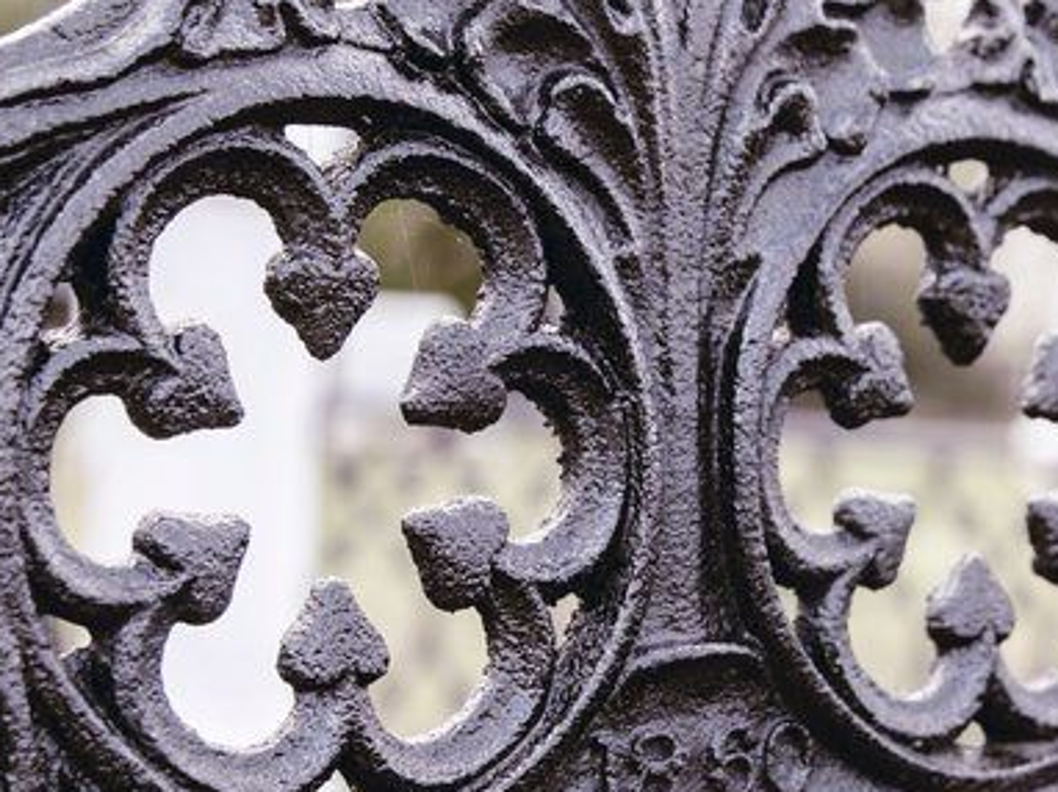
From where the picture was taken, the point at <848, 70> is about 94.1 cm away.
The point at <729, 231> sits 92.2 cm from the camera.
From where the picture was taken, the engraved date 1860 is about 93.5 cm away.
